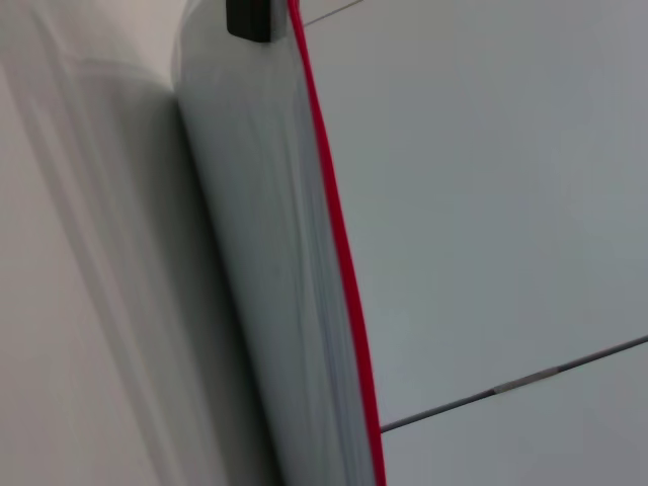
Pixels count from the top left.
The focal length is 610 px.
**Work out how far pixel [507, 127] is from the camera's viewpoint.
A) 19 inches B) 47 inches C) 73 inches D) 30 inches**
A) 19 inches

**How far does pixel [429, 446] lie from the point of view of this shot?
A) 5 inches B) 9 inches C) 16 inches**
C) 16 inches

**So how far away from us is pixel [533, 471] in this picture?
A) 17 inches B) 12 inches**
A) 17 inches

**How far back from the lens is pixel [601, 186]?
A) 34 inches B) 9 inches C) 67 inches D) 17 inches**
D) 17 inches

